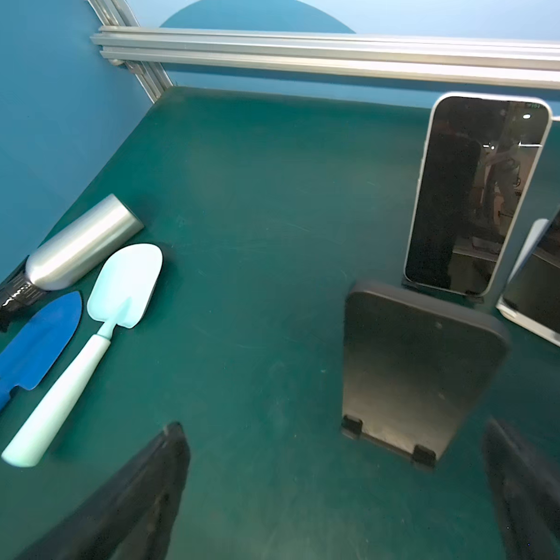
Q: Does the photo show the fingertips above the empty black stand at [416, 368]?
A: no
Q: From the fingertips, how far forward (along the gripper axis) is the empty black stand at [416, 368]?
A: 5.9 cm
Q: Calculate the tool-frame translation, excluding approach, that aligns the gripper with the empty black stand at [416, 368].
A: right: 4.8 cm; down: 3.3 cm
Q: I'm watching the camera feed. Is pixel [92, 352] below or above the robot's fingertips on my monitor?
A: above
